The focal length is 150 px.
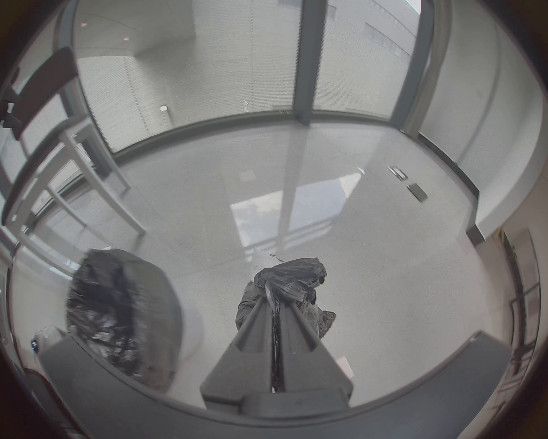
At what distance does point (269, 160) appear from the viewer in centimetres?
70.7

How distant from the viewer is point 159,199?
0.542 m

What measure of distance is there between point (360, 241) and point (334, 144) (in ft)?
2.274

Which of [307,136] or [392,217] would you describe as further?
[307,136]

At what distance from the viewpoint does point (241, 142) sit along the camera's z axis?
0.808 m

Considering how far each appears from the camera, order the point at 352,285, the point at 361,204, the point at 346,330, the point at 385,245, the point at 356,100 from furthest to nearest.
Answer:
the point at 356,100 → the point at 361,204 → the point at 385,245 → the point at 352,285 → the point at 346,330

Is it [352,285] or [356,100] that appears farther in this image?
[356,100]

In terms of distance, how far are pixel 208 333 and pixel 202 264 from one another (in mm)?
195

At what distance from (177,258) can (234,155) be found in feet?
1.861

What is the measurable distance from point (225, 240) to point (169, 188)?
16.16 inches

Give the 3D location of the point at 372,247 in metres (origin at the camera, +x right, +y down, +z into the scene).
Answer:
(0.341, 0.096, 0.449)

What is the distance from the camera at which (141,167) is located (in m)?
0.683

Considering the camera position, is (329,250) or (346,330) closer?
(346,330)

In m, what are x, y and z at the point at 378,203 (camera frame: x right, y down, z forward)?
(0.464, -0.069, 0.569)

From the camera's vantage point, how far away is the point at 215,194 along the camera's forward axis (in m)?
0.565

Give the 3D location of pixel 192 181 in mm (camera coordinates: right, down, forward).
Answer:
(-368, -173, 608)

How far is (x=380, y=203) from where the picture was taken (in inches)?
22.51

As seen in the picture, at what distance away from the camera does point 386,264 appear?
411mm

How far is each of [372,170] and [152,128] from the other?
1.402 metres

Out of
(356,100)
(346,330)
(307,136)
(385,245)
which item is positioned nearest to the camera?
(346,330)

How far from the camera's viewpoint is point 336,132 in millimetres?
984

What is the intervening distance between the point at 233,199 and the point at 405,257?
68.5 centimetres

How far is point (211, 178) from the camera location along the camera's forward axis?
62.2cm
